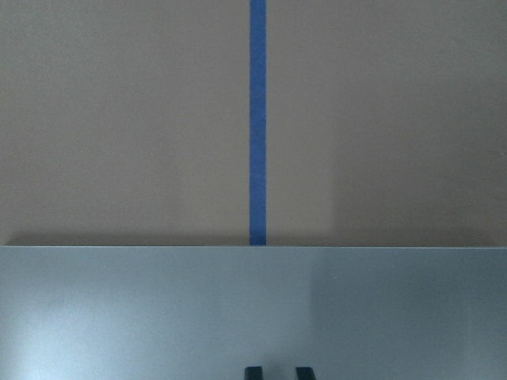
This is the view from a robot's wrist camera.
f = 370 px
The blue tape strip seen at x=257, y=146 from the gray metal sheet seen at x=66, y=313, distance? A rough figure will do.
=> ~14 centimeters
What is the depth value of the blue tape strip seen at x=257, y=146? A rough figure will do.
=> ~22 centimeters
